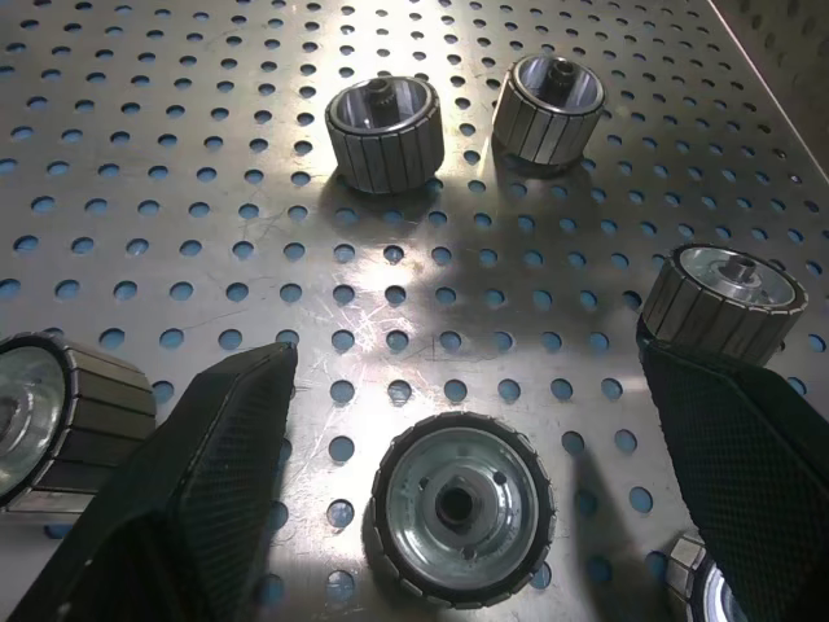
Find the true width of the shiny metal roller seen at (551, 103). (Unit: inches) Number only. 1.3
depth from camera for the shiny metal roller seen at (551, 103)
(Unit: inches) Number only. 6.8
